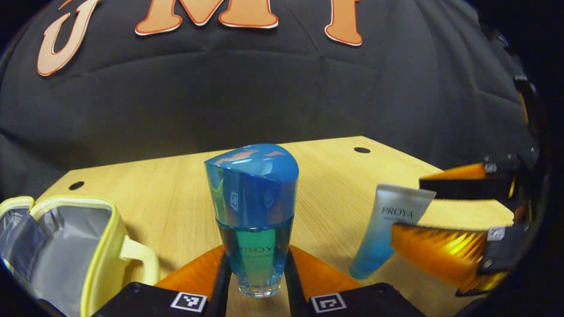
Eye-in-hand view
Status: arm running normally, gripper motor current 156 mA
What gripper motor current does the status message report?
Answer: 156 mA
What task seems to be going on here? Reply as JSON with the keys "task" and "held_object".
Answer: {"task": "picking up or moving toiletries, possibly to put them in the open container", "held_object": "blue and teal bottle"}
So how far away from us is the black cloth wall at (247,92) in this picture in millimetres?
Answer: The camera is 484 mm from the black cloth wall at (247,92).
Please report the distance between the lens and the light wooden tabletop at (332,183). Report lengths in millimetres.
Answer: The light wooden tabletop at (332,183) sits about 378 mm away.
Tell me how far it is between the black cloth wall at (247,92) and the light wooden tabletop at (332,183). Report lengths in millimetres.
Answer: 338 mm
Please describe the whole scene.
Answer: A gripper with orange fingers holds a shiny blue and teal bottle above a light wooden tabletop. A white-and-blue tube stands to the right, and an open grey container with pale yellow edges is on the left. Behind the table hangs a black cloth with orange letters.
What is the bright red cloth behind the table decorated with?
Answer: The cloth is black, with orange letters.
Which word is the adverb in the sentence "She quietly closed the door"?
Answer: Quietly
Judge whether point (353,235) lies more than 500 mm away from the camera. True or false?
Answer: false
